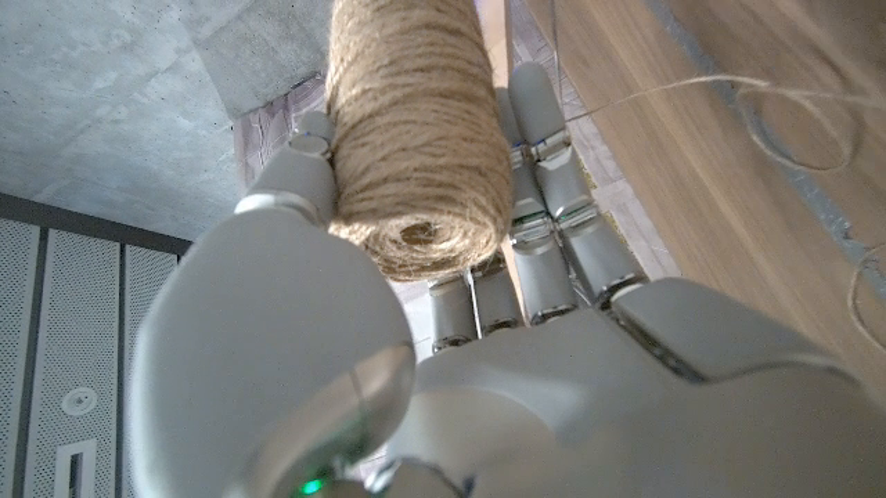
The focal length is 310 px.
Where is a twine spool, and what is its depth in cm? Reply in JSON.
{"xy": [414, 132], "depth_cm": 8.7}
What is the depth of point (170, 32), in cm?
73.3
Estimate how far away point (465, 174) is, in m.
0.088
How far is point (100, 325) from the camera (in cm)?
101.9
